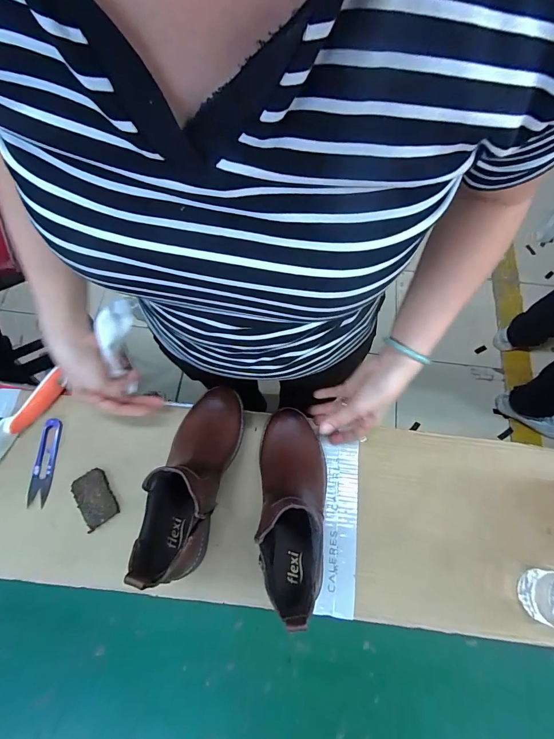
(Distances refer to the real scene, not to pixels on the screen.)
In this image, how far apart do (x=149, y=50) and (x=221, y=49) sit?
0.03 m

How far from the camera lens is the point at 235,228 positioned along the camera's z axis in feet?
0.70

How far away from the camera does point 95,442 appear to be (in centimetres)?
53.2

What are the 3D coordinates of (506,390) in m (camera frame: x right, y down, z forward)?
(0.835, 0.078, 1.315)

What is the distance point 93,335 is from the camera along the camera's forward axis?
1.479 feet

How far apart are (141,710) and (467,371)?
1387 millimetres

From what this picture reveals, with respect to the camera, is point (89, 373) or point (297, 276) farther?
point (89, 373)

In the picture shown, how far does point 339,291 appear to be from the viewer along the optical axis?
228 millimetres

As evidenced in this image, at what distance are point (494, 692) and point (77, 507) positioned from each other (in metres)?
0.58

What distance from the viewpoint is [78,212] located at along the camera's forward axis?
0.716 ft

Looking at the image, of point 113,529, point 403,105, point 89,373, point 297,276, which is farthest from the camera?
point 113,529

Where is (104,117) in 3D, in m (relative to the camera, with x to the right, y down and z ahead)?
(-0.081, -0.118, 0.170)

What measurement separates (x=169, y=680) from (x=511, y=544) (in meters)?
0.47

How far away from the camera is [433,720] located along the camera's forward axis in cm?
44.0

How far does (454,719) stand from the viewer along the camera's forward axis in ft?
1.44

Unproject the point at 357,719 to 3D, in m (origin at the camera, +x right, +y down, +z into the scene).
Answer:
(0.099, 0.428, 0.443)

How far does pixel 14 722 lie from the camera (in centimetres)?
43.3

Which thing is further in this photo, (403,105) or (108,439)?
(108,439)

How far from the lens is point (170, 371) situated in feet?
4.38

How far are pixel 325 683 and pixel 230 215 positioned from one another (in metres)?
0.55

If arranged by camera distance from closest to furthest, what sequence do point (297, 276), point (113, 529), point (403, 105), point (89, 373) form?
point (403, 105) → point (297, 276) → point (89, 373) → point (113, 529)

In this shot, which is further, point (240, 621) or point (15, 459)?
point (15, 459)

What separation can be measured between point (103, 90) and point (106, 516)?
474mm
